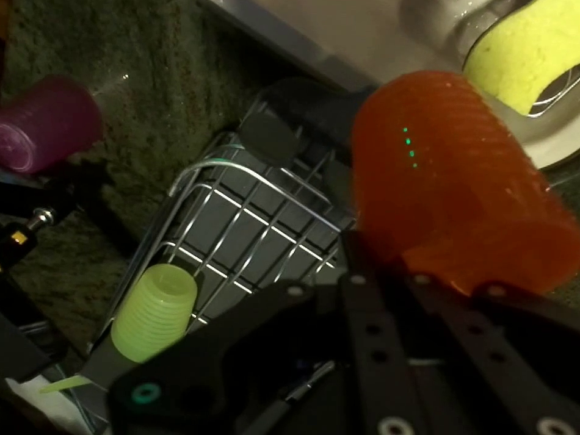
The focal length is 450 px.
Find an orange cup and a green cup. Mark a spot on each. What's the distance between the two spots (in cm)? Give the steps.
Orange cup: pixel (449, 160), depth ~ 14.3 cm
Green cup: pixel (155, 313), depth ~ 43.5 cm
Difference across the image ~ 20.8 cm
Depth difference = 43.5 - 14.3 = 29.2 cm
Straight-line distance = sqrt(difference across the image**2 + depth difference**2) = sqrt(20.8**2 + 29.2**2) = 35.9 cm
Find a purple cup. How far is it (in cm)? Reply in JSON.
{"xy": [43, 124], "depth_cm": 39.5}
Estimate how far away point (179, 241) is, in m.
0.457
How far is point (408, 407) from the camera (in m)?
0.073
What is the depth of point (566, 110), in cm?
38.4
